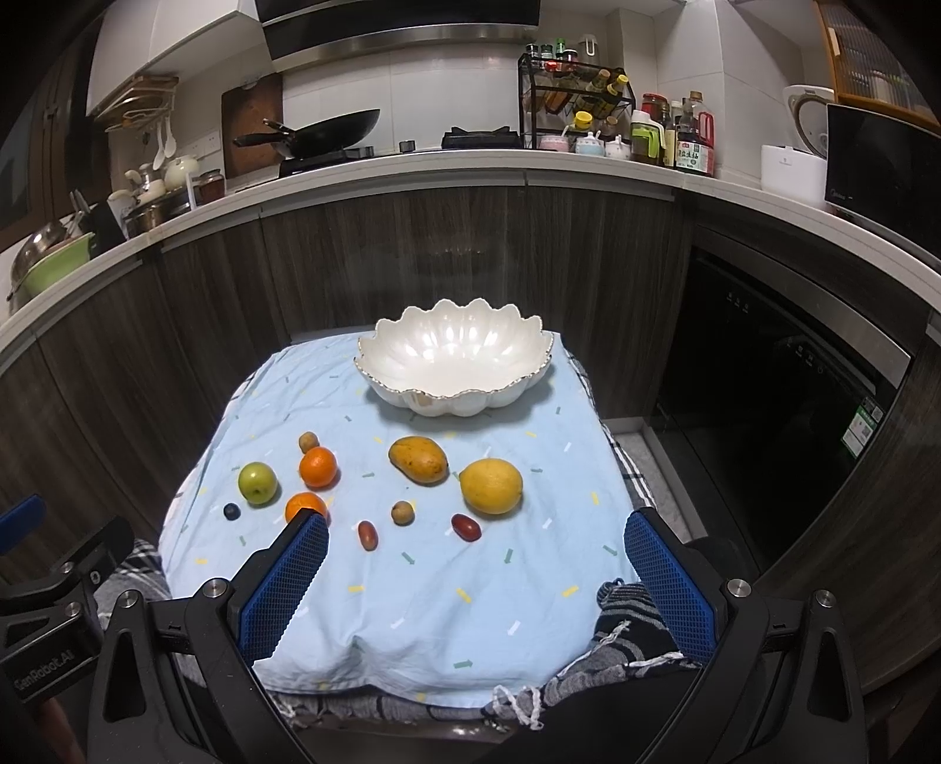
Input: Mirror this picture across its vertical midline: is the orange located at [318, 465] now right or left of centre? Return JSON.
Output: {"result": "right"}
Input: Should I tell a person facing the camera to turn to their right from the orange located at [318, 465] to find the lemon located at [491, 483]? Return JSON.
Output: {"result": "no"}
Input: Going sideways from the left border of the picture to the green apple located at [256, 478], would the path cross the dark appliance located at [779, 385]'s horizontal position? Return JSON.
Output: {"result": "no"}
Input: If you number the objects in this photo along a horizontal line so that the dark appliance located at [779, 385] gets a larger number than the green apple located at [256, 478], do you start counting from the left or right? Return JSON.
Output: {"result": "left"}
